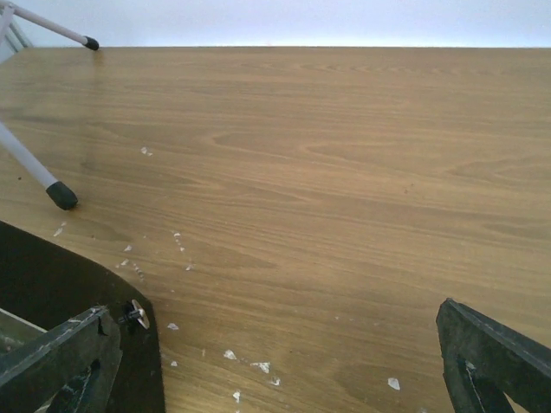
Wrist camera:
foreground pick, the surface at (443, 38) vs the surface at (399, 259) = the surface at (399, 259)
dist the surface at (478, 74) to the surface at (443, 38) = 0.10m
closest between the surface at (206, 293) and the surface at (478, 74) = the surface at (206, 293)
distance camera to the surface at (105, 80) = 0.53m
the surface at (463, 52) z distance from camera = 0.43m
